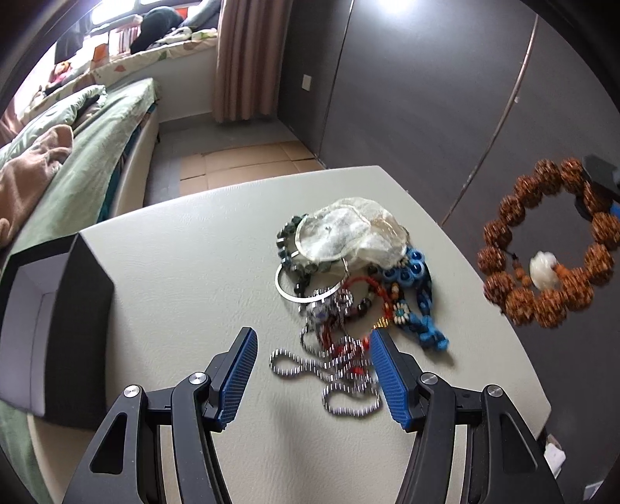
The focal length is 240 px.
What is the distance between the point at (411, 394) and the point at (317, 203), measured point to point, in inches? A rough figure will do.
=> 7
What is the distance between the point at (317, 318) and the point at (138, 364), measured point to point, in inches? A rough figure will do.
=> 5
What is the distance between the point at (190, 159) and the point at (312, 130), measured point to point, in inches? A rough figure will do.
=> 26
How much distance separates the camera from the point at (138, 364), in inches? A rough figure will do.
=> 4
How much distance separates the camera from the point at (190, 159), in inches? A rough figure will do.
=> 40
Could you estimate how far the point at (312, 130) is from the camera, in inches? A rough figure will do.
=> 42
